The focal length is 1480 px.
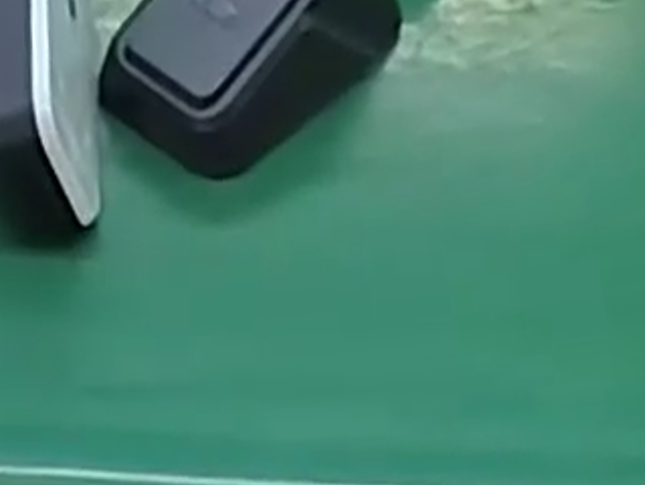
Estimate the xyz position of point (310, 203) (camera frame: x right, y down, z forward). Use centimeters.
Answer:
(-0.3, -0.9, 35.1)

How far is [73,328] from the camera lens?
1.075ft

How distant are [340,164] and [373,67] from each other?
0.080 ft

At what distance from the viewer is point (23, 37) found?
0.290 meters

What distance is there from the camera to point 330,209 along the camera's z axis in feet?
1.155

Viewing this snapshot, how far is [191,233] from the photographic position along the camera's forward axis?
1.124 feet

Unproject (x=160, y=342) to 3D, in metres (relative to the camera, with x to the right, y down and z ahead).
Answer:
(-0.036, 0.022, 0.333)

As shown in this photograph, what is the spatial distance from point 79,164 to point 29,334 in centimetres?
4.2

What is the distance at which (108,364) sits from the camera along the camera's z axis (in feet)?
1.073

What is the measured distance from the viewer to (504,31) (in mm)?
363

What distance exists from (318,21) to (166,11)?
0.033 metres

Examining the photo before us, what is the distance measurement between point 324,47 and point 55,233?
0.073 meters

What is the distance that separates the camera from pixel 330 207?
35.2 cm

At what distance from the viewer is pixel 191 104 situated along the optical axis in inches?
12.50

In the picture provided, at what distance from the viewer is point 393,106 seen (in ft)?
1.167

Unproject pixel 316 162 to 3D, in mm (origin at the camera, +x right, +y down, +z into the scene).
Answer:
(-1, -19, 352)

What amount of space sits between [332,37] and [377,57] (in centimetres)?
1.9

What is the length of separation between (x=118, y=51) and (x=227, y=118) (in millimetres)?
29
